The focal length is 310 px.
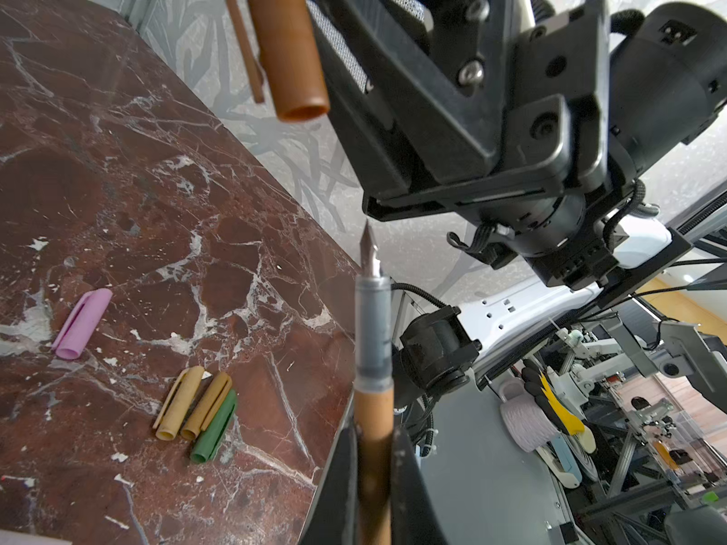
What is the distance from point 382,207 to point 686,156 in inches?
27.50

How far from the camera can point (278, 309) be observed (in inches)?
16.01

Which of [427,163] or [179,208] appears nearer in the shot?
[427,163]

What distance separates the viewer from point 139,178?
1.238 ft

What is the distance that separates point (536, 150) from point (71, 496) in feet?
0.967

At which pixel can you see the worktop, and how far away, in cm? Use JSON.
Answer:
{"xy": [83, 142], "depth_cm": 35.3}

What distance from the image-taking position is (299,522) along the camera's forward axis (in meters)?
0.268

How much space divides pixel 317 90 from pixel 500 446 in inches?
27.99

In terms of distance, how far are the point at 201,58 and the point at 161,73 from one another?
122 millimetres

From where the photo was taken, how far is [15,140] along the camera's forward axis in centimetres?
30.1

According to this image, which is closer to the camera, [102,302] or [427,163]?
[427,163]

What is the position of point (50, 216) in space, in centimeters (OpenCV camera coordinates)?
(-27.5, -4.6, 28.1)

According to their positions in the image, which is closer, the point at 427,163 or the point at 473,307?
the point at 427,163

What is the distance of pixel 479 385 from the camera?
0.687 meters

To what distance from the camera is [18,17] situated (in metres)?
0.399

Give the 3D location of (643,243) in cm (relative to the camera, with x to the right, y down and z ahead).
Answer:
(29.1, -2.9, 30.4)

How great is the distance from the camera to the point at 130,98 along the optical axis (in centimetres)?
45.7

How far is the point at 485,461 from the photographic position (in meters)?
0.531
